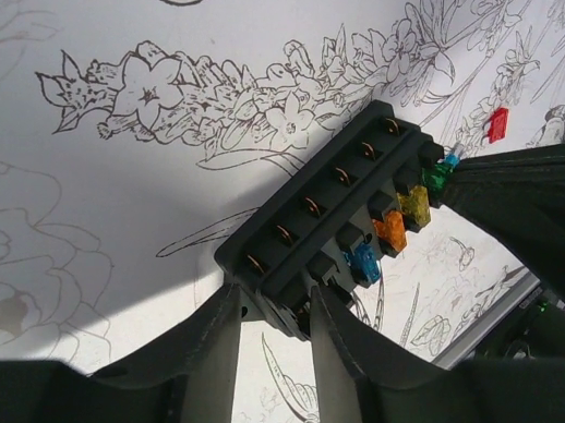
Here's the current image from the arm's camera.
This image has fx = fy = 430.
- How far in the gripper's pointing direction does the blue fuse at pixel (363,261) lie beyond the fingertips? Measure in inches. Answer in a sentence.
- The approach-axis offset between the TCP and the blue fuse at pixel (363,261) is 0.5 in.
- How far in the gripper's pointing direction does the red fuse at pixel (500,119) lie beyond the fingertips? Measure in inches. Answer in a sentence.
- The approach-axis offset between the TCP and the red fuse at pixel (500,119) is 5.2 in.
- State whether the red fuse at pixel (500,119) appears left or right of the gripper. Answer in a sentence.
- To line up with the red fuse at pixel (500,119), the gripper must shift right.
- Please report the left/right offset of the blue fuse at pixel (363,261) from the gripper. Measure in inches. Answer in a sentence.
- With respect to the gripper tips, the lateral displacement of the blue fuse at pixel (363,261) is 1.5 in right.
